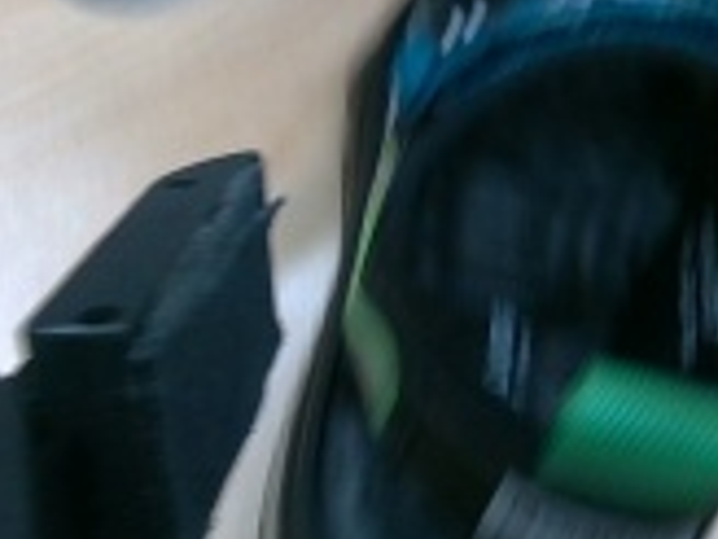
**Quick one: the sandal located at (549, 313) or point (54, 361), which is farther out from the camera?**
The sandal located at (549, 313).

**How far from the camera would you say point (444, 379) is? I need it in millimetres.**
140 millimeters.

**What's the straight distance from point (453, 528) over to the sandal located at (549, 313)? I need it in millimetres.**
36 millimeters.

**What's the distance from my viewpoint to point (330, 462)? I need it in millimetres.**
153 millimeters.

